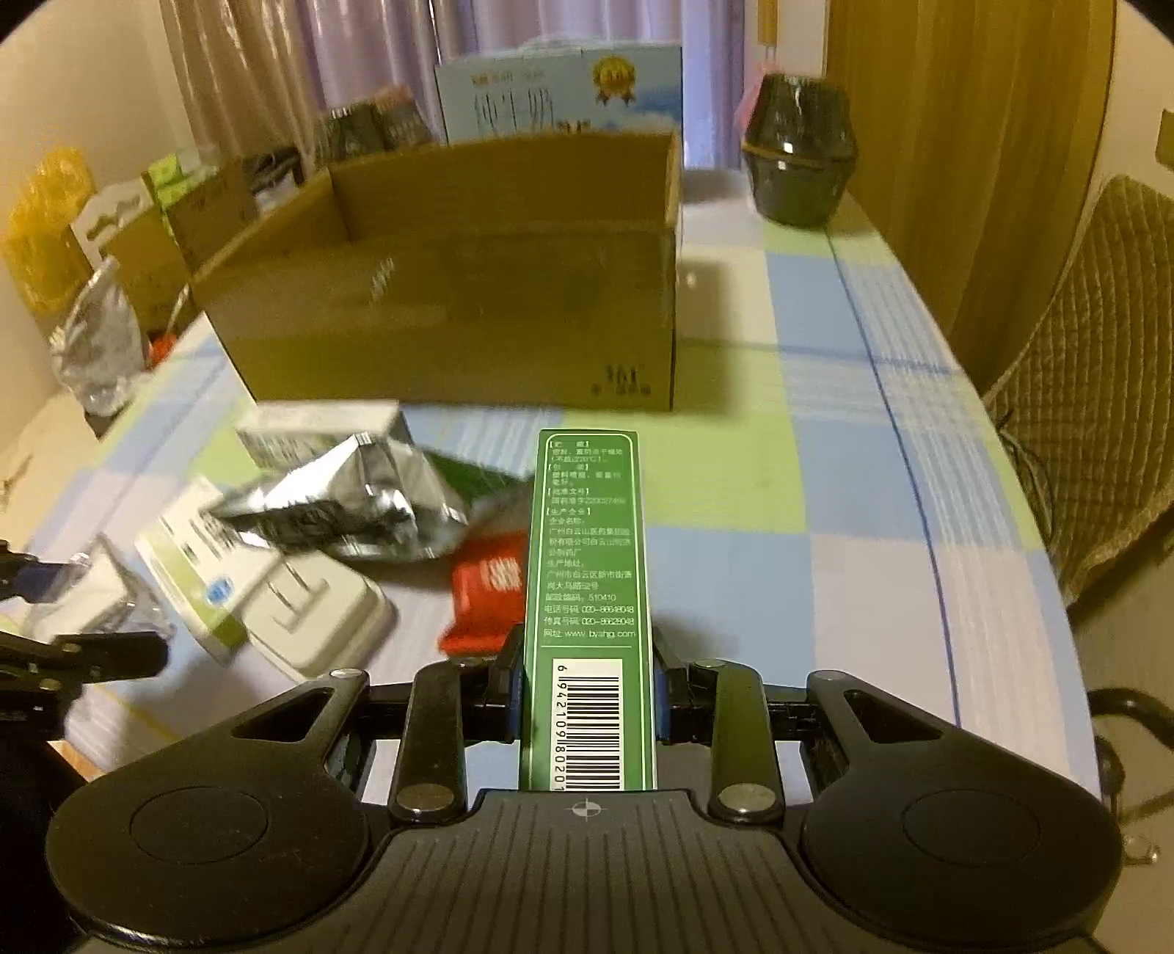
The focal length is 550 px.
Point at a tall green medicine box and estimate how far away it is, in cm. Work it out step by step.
Pixel: (588, 573)
Opposite edges: (526, 611), (649, 611)
Size in the image = 649 - 526 = 123 px
Physical size ~ 2.7 cm
Distance from the camera = focal length * physical size / size in the image = 550 * 2.7 / 123 = 12.1 cm
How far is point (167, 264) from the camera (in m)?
0.921
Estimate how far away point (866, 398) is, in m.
0.347
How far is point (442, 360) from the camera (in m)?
0.335
